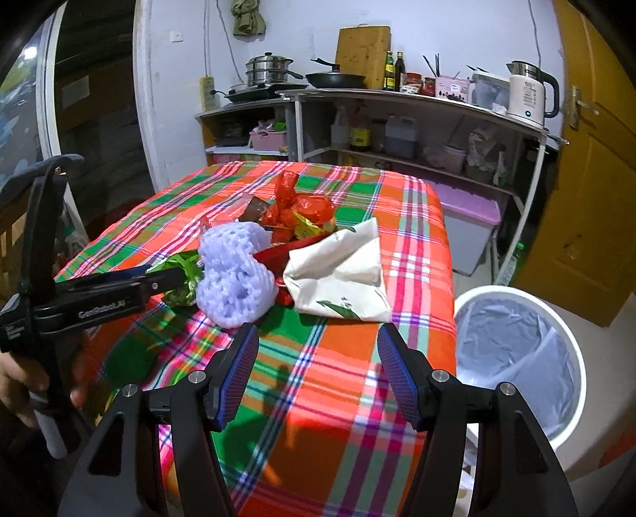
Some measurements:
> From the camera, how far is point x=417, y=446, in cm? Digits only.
11.3
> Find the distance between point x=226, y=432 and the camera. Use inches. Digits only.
4.8
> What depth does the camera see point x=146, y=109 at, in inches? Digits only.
35.8
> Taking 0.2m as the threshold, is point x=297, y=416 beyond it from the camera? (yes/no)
no
